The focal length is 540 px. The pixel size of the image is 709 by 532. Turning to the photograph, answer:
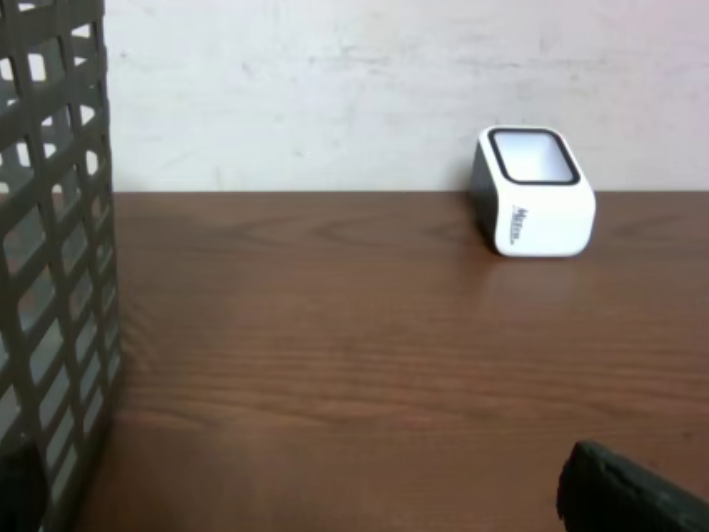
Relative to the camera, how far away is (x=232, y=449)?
0.295m

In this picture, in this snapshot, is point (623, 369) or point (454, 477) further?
point (623, 369)

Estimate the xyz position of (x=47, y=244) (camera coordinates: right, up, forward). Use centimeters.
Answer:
(-10.9, 0.8, 18.2)

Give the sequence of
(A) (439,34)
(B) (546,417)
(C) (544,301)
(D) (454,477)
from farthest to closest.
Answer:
(A) (439,34)
(C) (544,301)
(B) (546,417)
(D) (454,477)

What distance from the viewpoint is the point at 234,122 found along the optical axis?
56.2cm

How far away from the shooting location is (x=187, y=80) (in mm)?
536

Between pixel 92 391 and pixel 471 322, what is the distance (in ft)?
0.899

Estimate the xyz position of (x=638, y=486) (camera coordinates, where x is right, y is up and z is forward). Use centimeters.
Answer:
(3.9, -3.0, 7.8)

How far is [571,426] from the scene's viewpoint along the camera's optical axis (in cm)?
33.5

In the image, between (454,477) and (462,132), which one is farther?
(462,132)

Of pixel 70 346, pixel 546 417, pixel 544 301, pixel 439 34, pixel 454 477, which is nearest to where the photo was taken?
pixel 70 346

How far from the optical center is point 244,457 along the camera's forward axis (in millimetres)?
291

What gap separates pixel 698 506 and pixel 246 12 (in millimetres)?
537

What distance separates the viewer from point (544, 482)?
11.74 inches

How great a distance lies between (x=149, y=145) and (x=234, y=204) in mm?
112

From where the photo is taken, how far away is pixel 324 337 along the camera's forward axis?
0.387m

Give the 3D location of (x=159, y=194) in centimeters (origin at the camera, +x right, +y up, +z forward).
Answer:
(-21.6, 7.9, 58.1)

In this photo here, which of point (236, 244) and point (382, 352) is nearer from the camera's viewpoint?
point (382, 352)

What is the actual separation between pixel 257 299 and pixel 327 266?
77mm

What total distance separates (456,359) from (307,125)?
0.311 m

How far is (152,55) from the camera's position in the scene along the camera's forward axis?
519 mm

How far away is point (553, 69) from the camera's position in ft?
1.885

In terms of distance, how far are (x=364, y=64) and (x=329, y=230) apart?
17.2 cm
